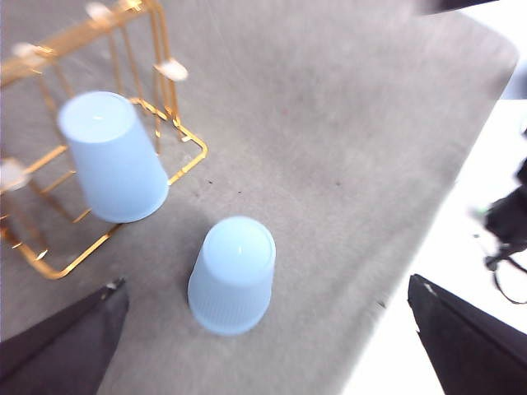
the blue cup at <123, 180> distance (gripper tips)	0.253 meters
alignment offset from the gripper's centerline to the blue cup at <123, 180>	left by 0.131 meters and down by 0.032 meters
